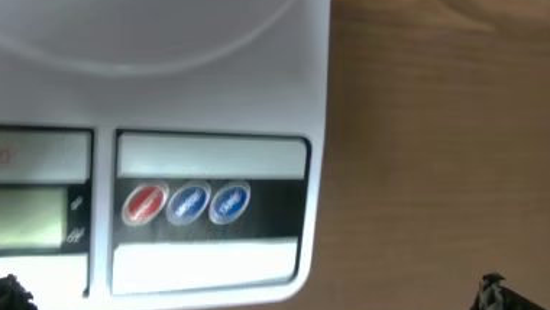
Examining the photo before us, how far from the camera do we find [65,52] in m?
0.133

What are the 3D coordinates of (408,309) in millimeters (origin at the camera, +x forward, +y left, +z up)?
(216, -60, -70)

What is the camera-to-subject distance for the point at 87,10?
129 mm

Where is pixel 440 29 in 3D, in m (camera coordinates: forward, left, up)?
(0.215, -0.075, 0.057)

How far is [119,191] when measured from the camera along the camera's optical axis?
148 mm

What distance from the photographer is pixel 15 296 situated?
0.093m

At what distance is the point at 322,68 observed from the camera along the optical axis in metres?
0.169

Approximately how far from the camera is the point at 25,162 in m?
0.136

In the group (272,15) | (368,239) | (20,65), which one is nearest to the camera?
(20,65)

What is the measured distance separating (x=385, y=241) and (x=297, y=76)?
8.9cm

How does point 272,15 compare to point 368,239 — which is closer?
point 272,15

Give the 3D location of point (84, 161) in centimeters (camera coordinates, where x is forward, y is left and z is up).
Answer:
(14.2, 5.9, -0.2)

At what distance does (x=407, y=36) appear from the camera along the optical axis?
208mm

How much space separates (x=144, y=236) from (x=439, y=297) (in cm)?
14.3

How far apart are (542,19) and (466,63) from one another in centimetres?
5.4

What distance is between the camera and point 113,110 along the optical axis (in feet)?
0.470

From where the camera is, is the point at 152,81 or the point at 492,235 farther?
the point at 492,235

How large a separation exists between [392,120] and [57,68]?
137 mm

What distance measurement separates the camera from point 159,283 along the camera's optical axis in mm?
158

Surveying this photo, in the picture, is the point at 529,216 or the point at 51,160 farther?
the point at 529,216

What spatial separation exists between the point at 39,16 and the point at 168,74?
1.57 inches

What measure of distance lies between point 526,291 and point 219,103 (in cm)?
19.1

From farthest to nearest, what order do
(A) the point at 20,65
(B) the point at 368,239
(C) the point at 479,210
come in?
(C) the point at 479,210, (B) the point at 368,239, (A) the point at 20,65
